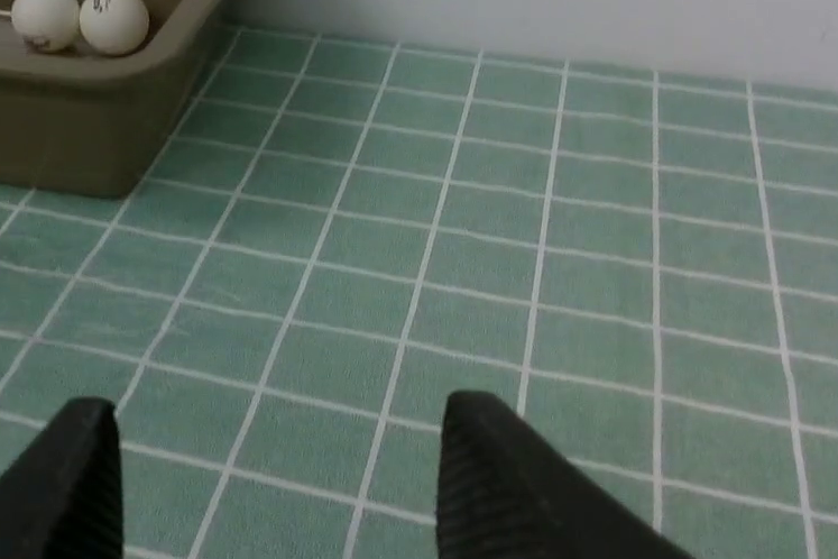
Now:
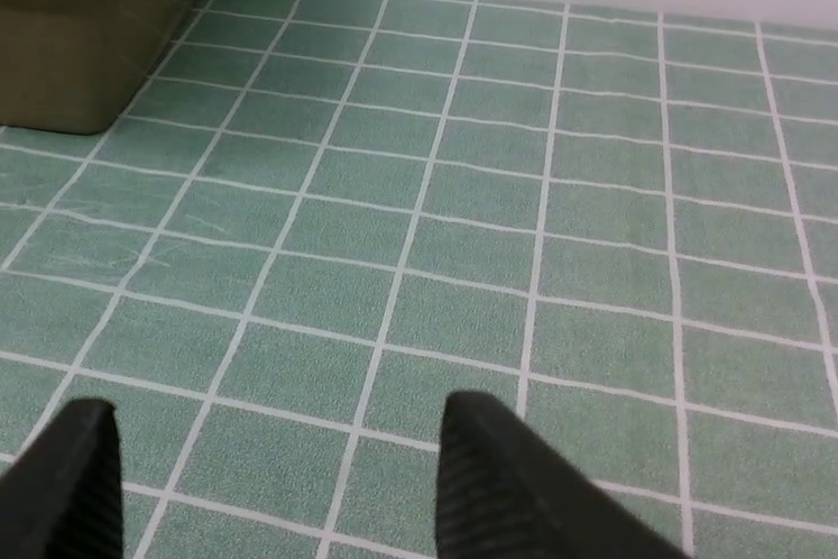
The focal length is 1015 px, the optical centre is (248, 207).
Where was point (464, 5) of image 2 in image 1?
[469, 61]
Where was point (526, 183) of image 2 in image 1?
[523, 252]
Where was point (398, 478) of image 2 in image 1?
[399, 552]
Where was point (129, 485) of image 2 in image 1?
[155, 552]
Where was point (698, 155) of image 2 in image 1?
[685, 224]
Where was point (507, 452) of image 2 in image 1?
on the gripper
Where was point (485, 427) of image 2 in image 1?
on the gripper
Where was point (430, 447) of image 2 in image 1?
[428, 520]
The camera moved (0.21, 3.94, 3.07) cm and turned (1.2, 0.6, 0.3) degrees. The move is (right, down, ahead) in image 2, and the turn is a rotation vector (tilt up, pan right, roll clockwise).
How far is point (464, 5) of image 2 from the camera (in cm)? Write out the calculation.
In image 1: (469, 61)
Lens distortion: small
Corrected for the turn = (469, 61) rotated by (-1.2, -0.6, -0.3) degrees = (457, 82)
Disparity in y = 82 - 5 = 77 px
Pixels from centre = 82 - 207 = -125 px
Depth = (focal length · move down - pixels from centre · move ahead) / disparity = (1015 · 3.94 - (-125) · 3.07) / 77 = (3999.1 - (-383.75)) / 77 = 4382.85 / 77 = 56.9 cm
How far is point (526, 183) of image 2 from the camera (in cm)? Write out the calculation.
In image 1: (523, 252)
Lens distortion: small
Corrected for the turn = (523, 252) rotated by (-1.2, -0.6, -0.3) degrees = (512, 272)
Disparity in y = 272 - 183 = 89 px
Pixels from centre = 272 - 207 = 65 px
Depth = (focal length · move down - pixels from centre · move ahead) / disparity = (1015 · 3.94 - 65 · 3.07) / 89 = (3999.1 - 199.55) / 89 = 3799.55 / 89 = 42.7 cm
